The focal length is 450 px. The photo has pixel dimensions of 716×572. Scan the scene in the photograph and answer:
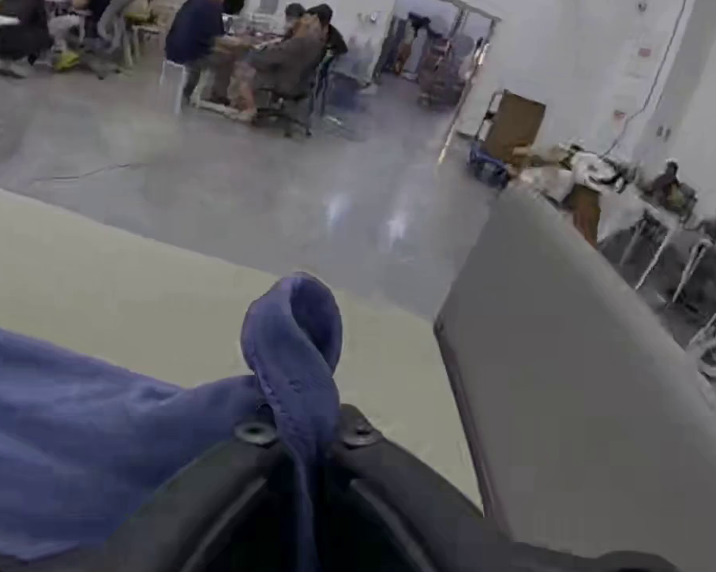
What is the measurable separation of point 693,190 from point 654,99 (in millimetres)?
1654

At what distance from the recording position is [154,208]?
7.360ft

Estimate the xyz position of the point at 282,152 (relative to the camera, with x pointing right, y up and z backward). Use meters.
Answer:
(-0.639, 1.131, -3.663)

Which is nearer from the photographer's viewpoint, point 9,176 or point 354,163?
point 9,176

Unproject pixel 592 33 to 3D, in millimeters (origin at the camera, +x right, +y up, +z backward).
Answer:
(4113, 4033, -6138)

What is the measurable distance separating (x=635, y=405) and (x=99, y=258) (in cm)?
121.9

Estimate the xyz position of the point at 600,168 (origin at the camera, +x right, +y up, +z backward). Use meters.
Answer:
(2.644, 1.161, -4.313)

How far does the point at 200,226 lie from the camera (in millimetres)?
2284

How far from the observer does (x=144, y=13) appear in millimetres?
4090

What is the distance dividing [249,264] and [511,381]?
155.3cm

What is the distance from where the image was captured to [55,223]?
1.071 m

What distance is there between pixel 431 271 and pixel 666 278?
13.343 ft

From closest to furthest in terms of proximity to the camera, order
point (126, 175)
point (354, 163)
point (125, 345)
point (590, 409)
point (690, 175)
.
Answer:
point (590, 409) < point (125, 345) < point (126, 175) < point (354, 163) < point (690, 175)

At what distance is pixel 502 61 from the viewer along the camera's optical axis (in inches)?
249.77

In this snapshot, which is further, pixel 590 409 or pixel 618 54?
pixel 618 54

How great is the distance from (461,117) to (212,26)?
4734 mm

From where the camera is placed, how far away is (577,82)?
6619 mm

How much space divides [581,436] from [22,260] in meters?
1.276

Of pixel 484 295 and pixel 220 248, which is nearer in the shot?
pixel 484 295

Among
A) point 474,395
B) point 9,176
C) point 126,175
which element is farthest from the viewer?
point 126,175

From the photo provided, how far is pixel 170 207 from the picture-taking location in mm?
2314

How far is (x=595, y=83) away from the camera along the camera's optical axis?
6643mm

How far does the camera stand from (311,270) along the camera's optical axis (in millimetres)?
2368
